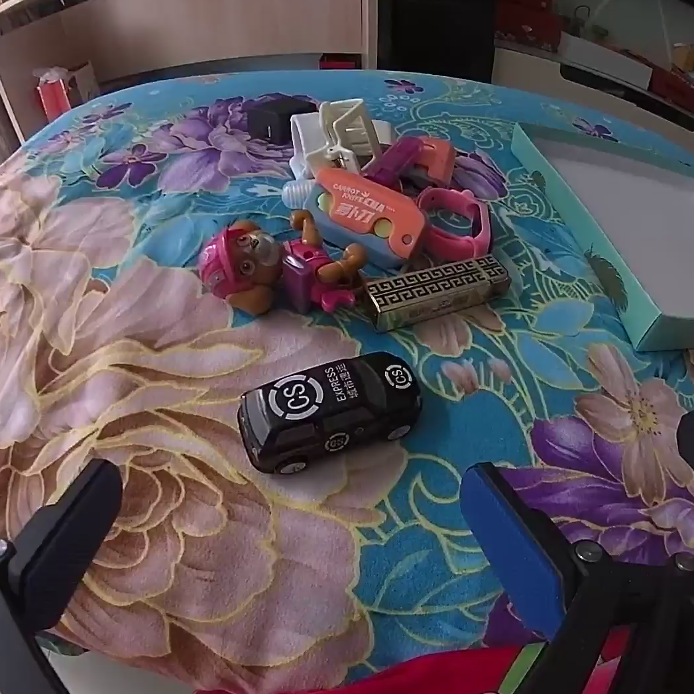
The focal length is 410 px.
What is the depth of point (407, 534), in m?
0.131
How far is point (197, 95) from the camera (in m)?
0.413
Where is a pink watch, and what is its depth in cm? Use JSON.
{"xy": [460, 221], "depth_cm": 23.8}
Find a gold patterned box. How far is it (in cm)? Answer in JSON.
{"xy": [437, 292], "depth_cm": 18.1}
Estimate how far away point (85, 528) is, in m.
0.083
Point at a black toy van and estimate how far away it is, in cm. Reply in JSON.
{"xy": [329, 411], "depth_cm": 13.7}
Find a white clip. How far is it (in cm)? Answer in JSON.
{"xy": [347, 132], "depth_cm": 23.3}
